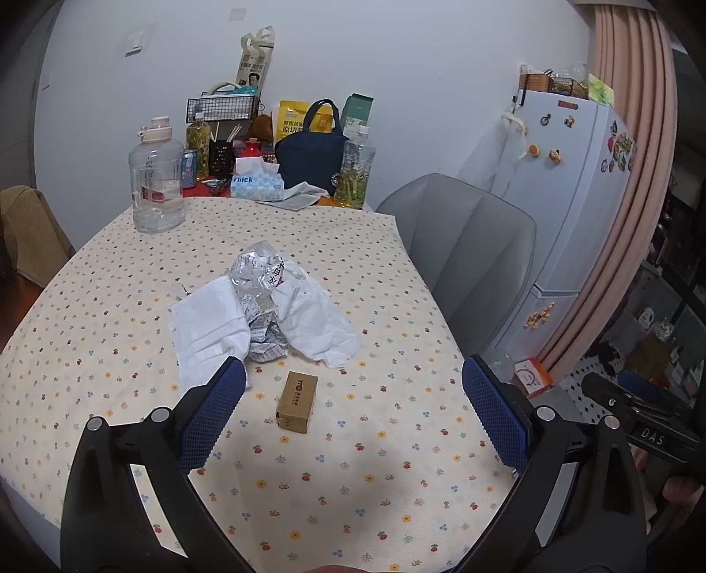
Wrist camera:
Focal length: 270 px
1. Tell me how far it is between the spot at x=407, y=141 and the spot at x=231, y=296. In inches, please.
about 42.9in
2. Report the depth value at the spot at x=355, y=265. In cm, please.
about 47.6cm
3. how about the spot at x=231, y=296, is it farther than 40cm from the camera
nope
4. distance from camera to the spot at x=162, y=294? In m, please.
about 0.306m
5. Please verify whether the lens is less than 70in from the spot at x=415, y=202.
yep
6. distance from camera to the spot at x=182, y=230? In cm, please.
about 45.5cm
